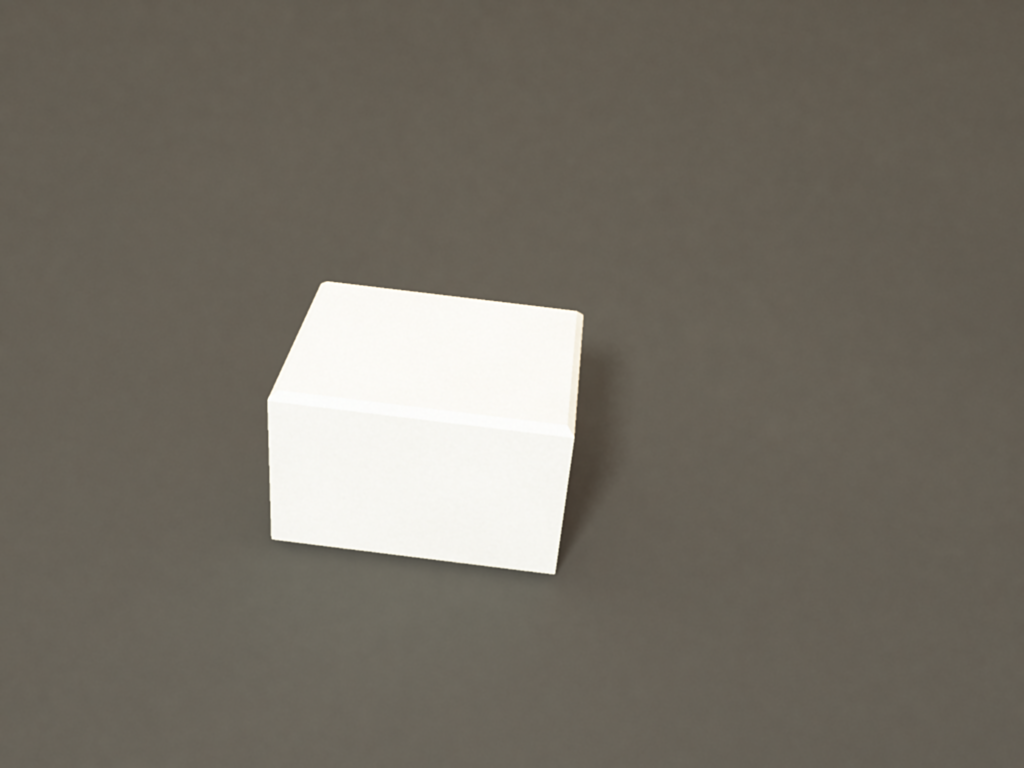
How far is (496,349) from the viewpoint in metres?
0.196

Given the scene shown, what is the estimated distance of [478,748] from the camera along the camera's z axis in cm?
16.6

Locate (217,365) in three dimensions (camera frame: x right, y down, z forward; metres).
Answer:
(-0.058, -0.004, 0.238)

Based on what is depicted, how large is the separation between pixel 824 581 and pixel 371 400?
81 mm

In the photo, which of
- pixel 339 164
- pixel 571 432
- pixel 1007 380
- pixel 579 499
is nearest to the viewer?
pixel 571 432

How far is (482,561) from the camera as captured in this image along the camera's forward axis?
19.4 centimetres

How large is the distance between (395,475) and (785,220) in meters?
0.169

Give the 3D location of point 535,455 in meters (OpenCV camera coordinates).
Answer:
(0.004, 0.011, 0.182)

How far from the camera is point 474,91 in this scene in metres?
0.378

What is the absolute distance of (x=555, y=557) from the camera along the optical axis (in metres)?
0.193

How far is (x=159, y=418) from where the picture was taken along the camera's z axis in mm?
222

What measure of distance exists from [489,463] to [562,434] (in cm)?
1.2

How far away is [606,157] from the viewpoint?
34.3cm

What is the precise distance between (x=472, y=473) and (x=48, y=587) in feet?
0.218

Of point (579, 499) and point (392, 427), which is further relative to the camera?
point (579, 499)

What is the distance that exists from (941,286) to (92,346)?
0.639 feet

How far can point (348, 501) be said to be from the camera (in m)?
0.190

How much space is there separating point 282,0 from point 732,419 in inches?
10.95

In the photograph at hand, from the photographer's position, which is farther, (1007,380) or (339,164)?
(339,164)

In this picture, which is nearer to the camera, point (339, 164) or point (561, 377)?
point (561, 377)

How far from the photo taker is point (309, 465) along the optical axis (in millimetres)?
187

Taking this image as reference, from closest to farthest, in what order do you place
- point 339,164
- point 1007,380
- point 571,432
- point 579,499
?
point 571,432
point 579,499
point 1007,380
point 339,164

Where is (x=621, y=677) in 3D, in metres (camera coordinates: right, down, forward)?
(0.016, 0.043, 0.179)
